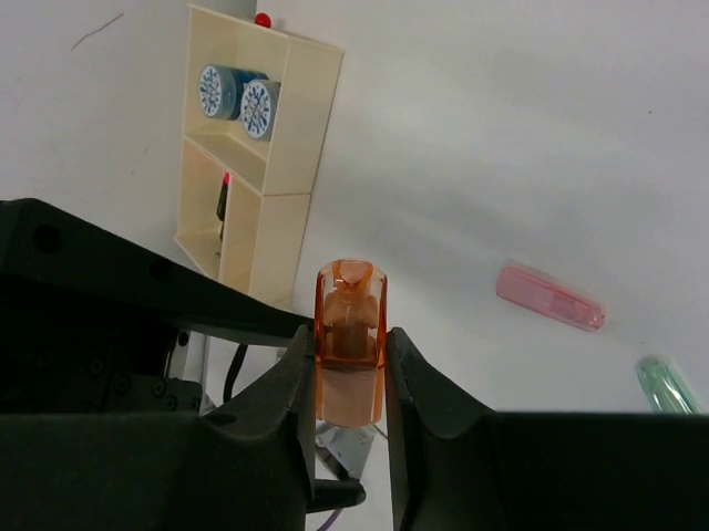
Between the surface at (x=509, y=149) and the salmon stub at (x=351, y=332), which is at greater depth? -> The surface at (x=509, y=149) is further.
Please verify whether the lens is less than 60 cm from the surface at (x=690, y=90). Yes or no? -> Yes.
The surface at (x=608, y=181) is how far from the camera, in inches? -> I'd say 11.9 in.
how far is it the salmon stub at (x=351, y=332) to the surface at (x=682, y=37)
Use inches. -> Approximately 11.2 in.
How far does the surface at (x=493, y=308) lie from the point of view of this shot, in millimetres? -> Depth: 383 mm.
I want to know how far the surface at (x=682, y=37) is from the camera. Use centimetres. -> The camera is 26.1 cm from the surface at (x=682, y=37).
